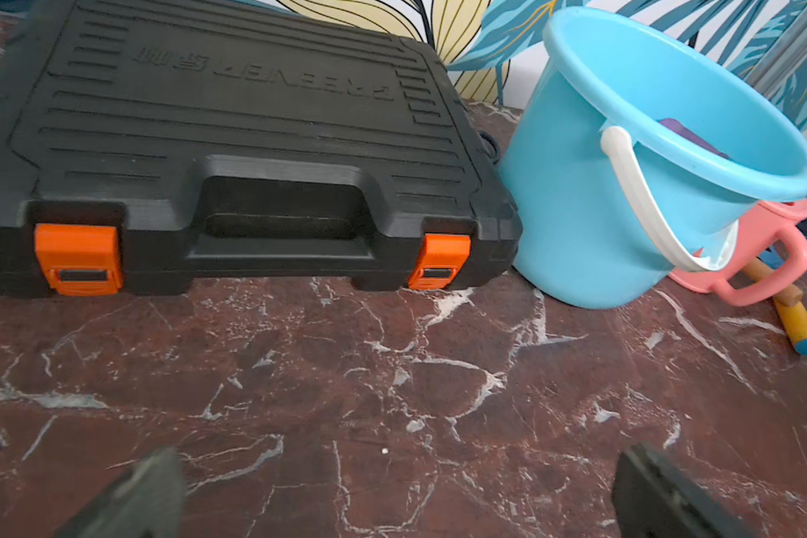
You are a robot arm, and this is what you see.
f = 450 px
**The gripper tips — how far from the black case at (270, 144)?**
255 mm

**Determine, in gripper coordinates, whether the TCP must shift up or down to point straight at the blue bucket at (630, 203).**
down

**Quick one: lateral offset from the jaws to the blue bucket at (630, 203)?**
right by 149 mm

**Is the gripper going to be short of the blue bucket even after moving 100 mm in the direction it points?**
yes

